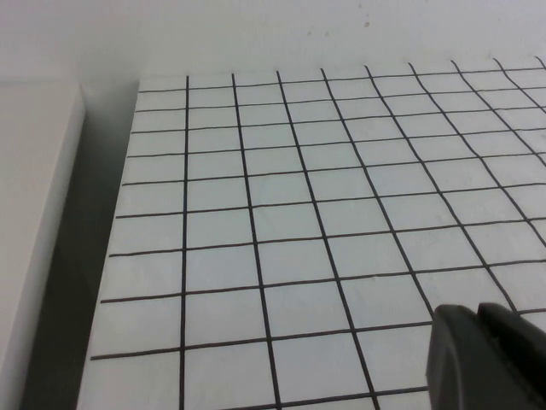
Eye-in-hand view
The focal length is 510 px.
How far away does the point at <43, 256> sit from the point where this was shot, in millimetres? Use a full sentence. The depth of the point at <43, 256> is 399 mm.
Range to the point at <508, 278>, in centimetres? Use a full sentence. In camera coordinates, the point at <508, 278> has a depth of 35.5 cm.
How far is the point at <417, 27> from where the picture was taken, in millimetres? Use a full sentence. The camera sees the point at <417, 27> at a depth of 596 mm.
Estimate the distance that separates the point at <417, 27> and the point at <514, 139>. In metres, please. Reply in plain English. Straight-line distance, the point at <417, 27> to the point at <514, 139>: 0.188 m.
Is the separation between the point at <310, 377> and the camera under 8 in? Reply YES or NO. NO
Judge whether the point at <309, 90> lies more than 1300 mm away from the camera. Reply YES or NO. NO
